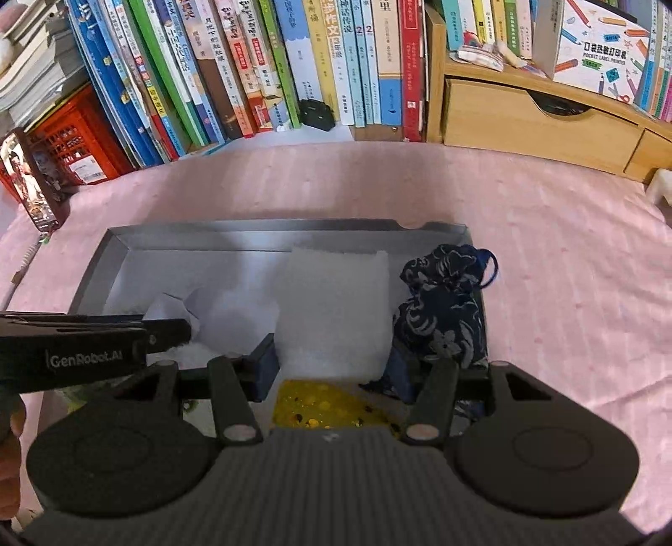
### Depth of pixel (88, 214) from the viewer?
11.7 in

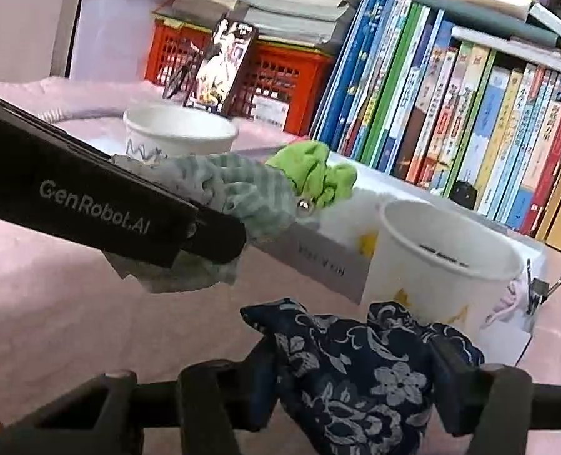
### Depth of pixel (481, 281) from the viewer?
7.1 in

